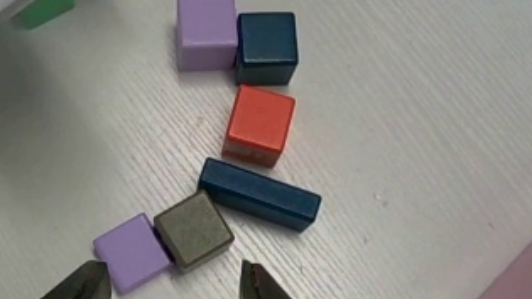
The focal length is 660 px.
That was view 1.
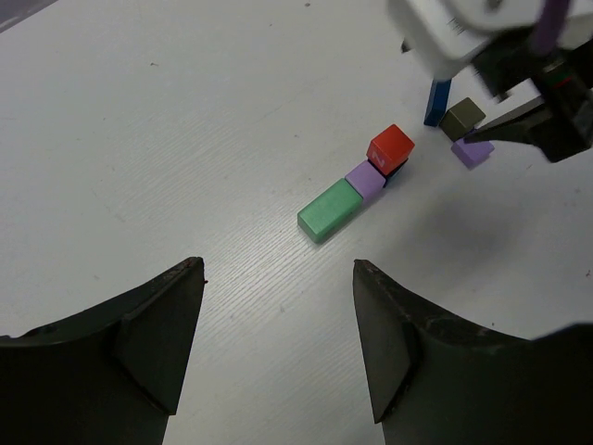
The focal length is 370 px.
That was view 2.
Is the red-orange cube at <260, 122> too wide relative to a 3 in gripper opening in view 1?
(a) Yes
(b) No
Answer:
(b)
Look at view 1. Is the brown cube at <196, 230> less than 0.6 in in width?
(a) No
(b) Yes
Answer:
(a)
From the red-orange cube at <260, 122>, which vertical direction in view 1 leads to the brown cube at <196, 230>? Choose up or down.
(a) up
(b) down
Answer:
(b)
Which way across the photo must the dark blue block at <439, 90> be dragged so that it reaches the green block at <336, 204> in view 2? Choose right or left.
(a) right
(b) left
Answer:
(b)
